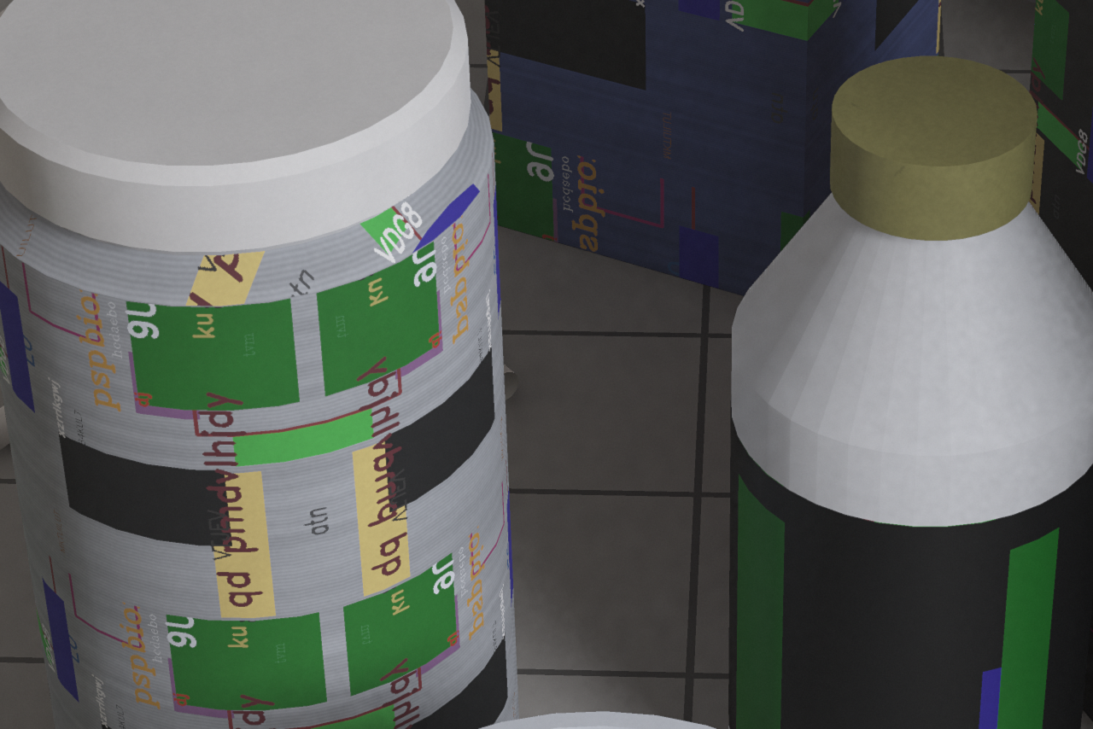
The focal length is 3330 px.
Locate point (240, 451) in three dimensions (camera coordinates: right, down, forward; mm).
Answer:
(-44, 13, 479)

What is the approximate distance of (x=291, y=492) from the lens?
19.07 inches

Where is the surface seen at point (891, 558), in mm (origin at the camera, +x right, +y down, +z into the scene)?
(52, 29, 503)

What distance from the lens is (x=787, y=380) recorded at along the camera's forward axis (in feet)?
1.636

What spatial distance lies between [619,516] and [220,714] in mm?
137

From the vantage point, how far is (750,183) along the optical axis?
0.666m

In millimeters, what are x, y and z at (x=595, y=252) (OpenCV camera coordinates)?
(10, -24, 696)

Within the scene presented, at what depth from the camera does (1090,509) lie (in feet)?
1.690

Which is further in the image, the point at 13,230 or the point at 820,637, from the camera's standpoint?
the point at 820,637

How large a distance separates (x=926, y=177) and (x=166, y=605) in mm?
130

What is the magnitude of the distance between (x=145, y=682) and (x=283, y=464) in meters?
0.051

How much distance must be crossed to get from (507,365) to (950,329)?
192 millimetres

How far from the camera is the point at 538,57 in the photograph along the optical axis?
0.674 m

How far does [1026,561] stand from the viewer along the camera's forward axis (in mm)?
507

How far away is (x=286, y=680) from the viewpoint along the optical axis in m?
0.506

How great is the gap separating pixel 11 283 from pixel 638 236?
0.231 metres

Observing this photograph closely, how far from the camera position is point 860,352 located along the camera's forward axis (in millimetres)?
491

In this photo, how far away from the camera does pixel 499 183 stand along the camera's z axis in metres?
0.699

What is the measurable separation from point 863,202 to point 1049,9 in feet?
0.200

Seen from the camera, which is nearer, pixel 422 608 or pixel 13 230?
pixel 13 230
